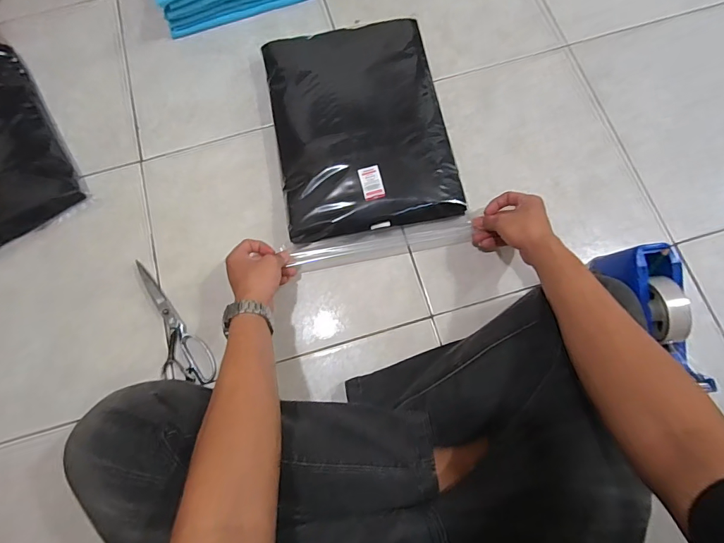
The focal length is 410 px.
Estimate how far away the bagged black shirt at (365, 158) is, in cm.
67.3
